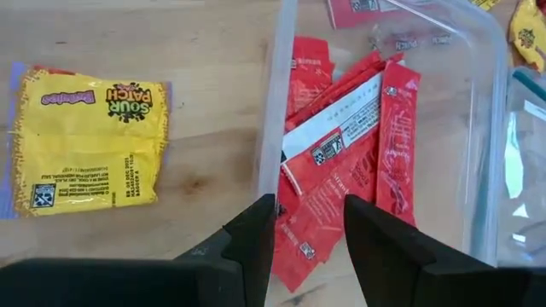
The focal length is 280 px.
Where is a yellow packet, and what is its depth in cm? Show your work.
Position in the image: (85, 140)
Endpoints: (90, 76), (90, 210)
Apparent size = 210 - 76 = 134 px
Physical size ≈ 7.5 cm
Distance = focal length × physical size / apparent size = 280 × 7.5 / 134 = 15.7 cm
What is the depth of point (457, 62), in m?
0.297
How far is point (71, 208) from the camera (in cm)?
14.5
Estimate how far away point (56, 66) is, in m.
0.154
